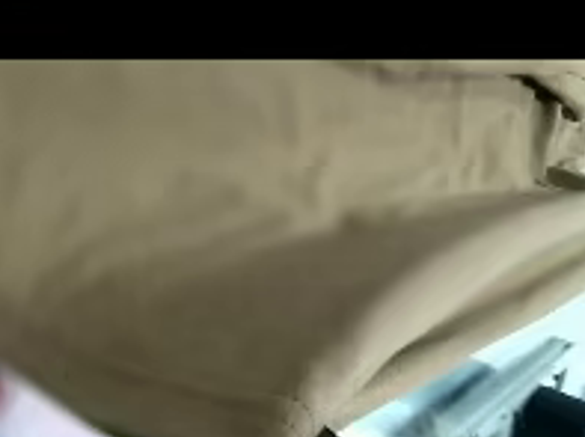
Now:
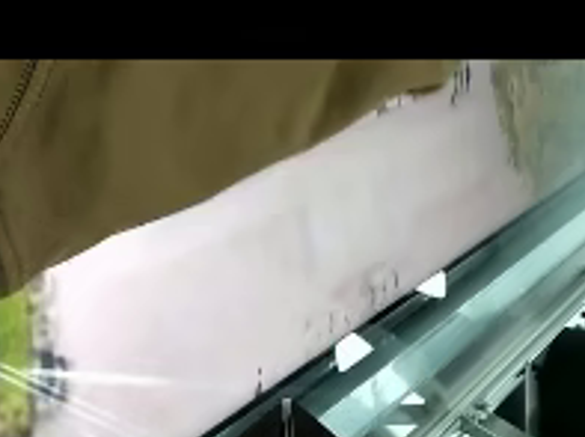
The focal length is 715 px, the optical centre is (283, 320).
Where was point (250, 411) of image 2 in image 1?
hidden
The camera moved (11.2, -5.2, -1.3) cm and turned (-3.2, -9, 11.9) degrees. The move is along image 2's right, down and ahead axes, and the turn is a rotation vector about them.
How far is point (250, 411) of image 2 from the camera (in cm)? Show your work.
Same point in image 1: hidden, so can't triangulate
Estimated depth ≈ 43.7 cm
